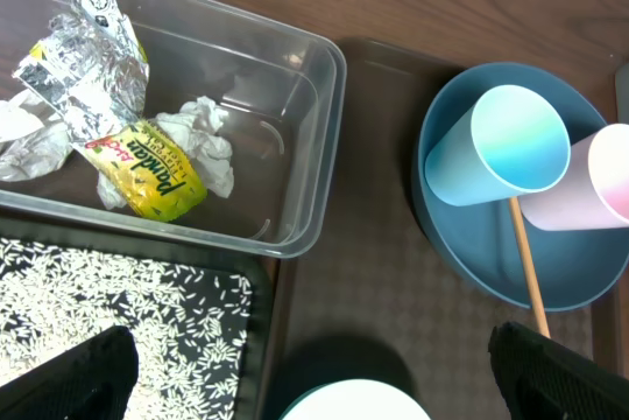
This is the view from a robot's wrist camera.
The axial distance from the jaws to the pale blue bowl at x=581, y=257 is 7.8 in.
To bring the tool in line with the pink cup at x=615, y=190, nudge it right.
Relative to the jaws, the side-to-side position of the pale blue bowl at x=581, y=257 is 9.0 in to the right.
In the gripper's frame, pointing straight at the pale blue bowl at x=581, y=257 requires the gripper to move down.
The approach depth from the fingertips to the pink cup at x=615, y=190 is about 7.9 in.
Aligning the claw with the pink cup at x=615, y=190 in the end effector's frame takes 9.4 in to the right and 1.7 in down.
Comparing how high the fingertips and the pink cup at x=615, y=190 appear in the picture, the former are lower.
